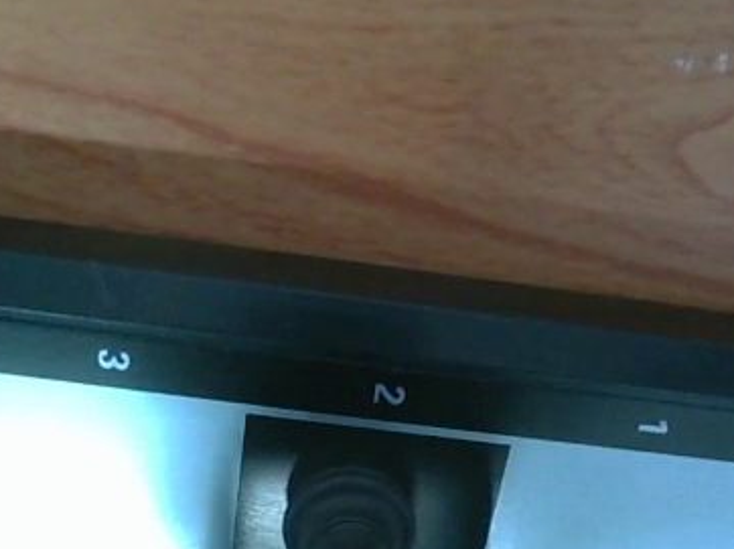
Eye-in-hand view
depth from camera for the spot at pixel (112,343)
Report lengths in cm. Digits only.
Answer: 8.8
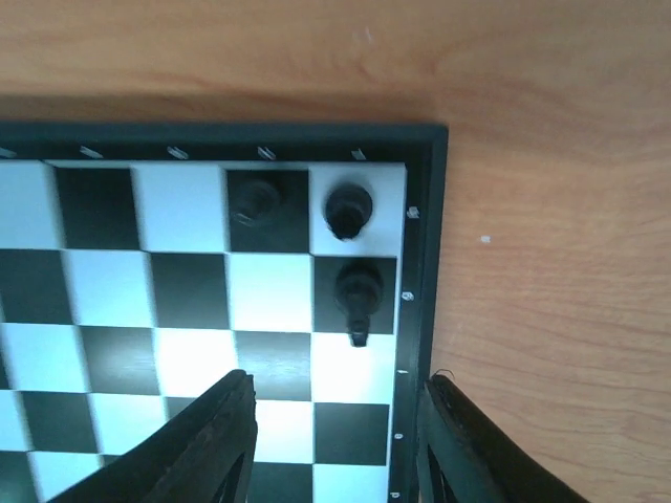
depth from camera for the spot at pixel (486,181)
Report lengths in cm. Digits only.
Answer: 15.8
